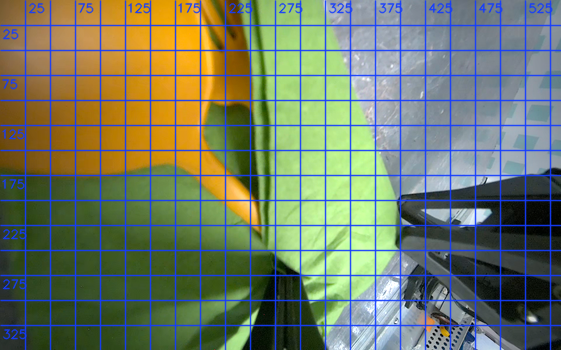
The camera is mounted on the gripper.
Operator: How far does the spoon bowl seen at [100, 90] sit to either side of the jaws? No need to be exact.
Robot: I'd say 39 millimeters left.
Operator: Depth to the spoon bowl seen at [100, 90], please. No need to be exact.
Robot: About 42 millimeters.
